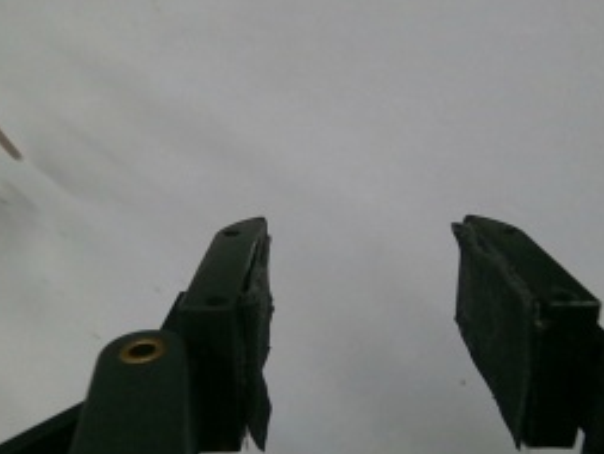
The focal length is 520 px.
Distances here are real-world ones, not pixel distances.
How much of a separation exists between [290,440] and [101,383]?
0.118 m

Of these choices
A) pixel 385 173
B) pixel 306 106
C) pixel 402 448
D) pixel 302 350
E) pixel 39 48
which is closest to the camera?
pixel 402 448

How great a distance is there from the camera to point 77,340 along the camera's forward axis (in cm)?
19.4

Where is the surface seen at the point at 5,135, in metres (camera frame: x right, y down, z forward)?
(-0.145, -0.045, 0.259)

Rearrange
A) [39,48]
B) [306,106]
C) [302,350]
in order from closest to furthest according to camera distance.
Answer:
[302,350] < [306,106] < [39,48]

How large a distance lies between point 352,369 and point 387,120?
0.127 metres

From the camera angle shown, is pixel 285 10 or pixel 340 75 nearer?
pixel 340 75

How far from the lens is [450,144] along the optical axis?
243 millimetres

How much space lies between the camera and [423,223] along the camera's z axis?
21.7 centimetres

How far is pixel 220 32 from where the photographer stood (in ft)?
0.992

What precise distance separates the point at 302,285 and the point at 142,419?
0.145 m

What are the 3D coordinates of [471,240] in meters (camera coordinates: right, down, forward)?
(0.031, 0.002, 0.092)

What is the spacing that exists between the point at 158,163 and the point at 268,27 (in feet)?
0.378

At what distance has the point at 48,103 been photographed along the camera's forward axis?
0.893ft

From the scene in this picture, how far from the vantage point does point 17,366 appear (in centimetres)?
18.9

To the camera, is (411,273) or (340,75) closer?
(411,273)

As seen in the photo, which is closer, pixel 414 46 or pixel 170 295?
pixel 170 295

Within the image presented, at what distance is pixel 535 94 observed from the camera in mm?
262

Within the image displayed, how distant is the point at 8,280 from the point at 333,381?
0.443 feet

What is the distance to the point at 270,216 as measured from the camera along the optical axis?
0.223 m

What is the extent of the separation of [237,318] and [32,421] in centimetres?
14.3

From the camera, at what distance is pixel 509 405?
78 mm

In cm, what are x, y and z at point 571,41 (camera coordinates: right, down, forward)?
(15.4, -10.5, 28.6)
